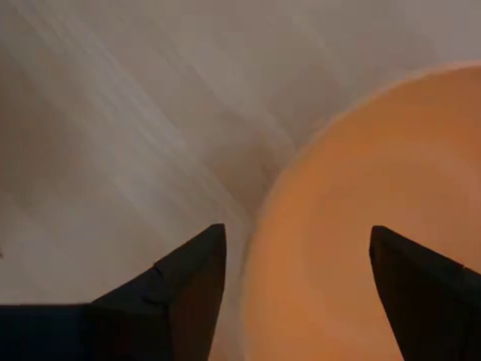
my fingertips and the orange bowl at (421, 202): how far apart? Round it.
10 centimetres
